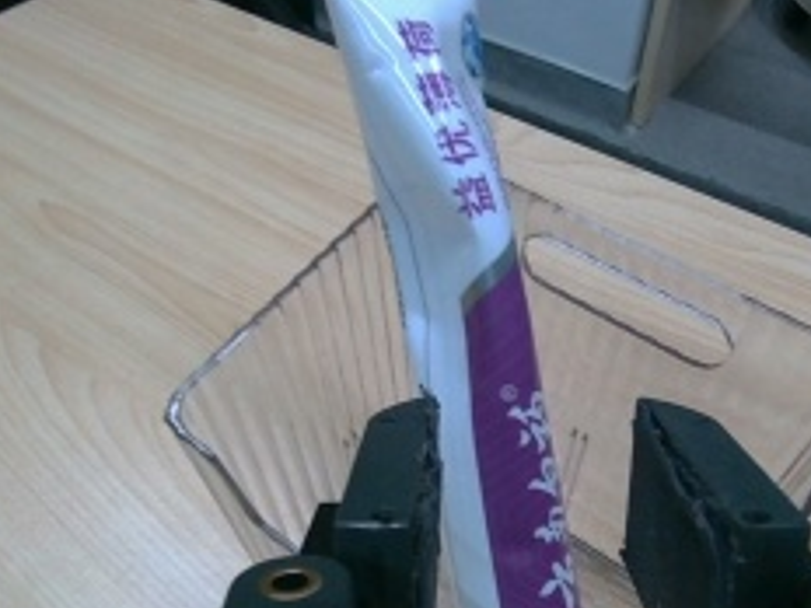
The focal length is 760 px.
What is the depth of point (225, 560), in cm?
24.2
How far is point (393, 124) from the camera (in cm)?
14.4
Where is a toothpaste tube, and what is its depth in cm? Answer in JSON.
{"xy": [407, 33], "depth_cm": 14.1}
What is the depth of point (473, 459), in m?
0.161
